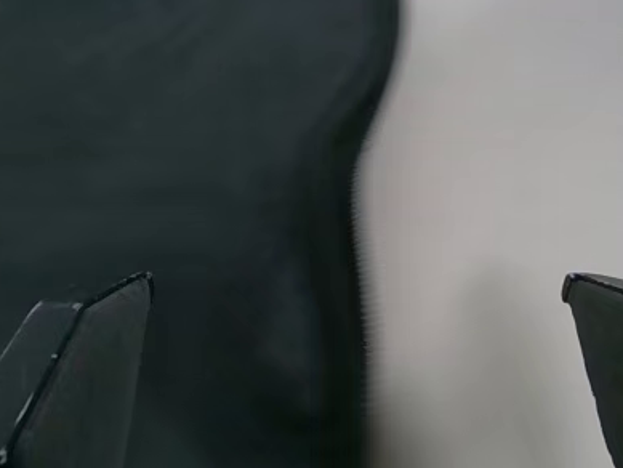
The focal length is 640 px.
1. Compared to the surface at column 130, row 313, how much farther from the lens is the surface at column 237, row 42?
114 mm
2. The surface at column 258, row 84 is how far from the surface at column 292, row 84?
11 mm
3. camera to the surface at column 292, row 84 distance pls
195 mm
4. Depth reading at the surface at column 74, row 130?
198 mm
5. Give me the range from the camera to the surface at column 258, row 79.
198 mm
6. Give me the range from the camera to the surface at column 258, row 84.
197 mm
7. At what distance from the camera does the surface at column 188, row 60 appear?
208 mm
